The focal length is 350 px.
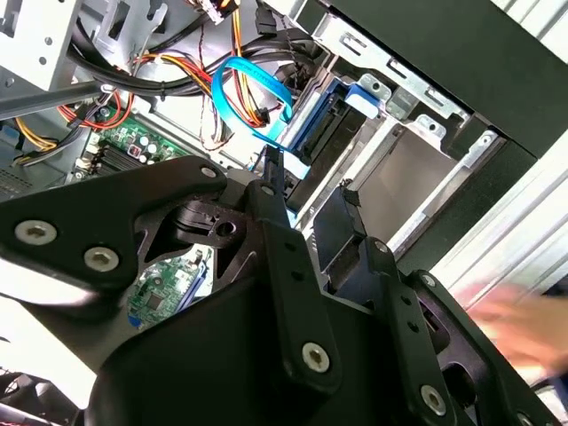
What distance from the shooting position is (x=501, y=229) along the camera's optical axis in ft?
1.258

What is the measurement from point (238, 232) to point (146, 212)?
0.034m

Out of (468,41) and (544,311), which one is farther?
(544,311)

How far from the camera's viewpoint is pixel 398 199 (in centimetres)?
26.6

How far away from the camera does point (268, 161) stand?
0.144 metres

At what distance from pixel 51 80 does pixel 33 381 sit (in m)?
0.290

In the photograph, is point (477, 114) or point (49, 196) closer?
point (49, 196)

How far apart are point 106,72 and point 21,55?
75 millimetres

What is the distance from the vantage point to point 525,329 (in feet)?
1.257

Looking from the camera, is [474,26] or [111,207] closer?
[111,207]

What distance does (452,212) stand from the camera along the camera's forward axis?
182 mm

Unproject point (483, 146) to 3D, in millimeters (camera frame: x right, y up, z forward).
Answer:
(100, 32, 173)

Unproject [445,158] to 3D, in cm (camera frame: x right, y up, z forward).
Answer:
(9.3, 3.0, 20.0)

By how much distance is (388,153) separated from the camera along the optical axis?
1.110ft

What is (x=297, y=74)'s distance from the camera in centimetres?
29.2

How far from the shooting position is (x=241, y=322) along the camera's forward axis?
2.86 inches

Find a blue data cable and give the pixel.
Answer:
(239, 88)

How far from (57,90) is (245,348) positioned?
0.864ft
